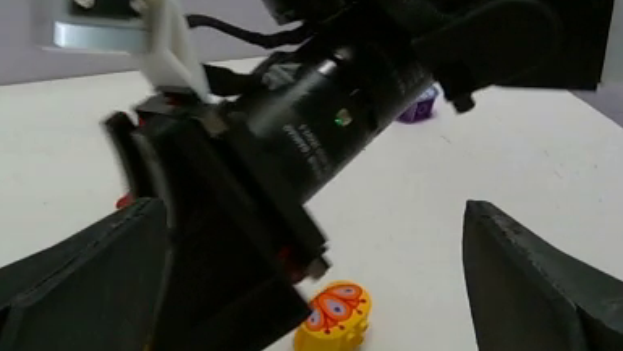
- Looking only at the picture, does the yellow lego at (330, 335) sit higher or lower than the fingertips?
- lower
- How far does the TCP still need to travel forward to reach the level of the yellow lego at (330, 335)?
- 9.6 centimetres
